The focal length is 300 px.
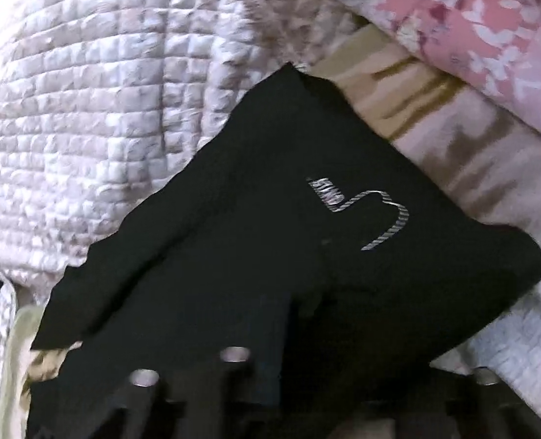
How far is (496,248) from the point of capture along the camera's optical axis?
0.272 ft

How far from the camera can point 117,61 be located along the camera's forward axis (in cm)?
31.5

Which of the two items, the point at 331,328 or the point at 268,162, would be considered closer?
the point at 331,328

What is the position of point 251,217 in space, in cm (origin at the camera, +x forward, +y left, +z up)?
(18.8, 1.2, 0.1)

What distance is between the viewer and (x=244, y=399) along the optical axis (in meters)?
0.068

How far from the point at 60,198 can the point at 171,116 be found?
0.259 m

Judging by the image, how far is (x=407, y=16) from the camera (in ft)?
0.604

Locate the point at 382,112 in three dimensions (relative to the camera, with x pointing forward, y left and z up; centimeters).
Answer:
(20.1, -8.1, 8.0)

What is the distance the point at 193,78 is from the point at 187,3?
0.107m

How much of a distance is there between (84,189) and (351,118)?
1.396 feet

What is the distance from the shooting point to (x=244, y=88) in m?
0.370

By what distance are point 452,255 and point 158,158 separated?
400mm

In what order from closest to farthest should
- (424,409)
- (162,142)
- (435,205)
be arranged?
(424,409), (435,205), (162,142)

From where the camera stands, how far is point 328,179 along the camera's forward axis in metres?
0.160

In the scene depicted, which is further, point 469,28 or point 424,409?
point 469,28

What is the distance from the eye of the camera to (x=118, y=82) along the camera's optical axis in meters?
0.331

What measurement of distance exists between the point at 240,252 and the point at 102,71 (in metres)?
0.340

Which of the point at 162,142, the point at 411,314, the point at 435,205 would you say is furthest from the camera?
the point at 162,142

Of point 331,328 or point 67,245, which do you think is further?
point 67,245

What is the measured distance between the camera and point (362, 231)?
125 mm

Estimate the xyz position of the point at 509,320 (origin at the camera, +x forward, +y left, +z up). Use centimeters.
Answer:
(8.1, -8.7, -3.8)

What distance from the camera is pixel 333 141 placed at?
0.182m

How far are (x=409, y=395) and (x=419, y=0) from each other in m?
0.255
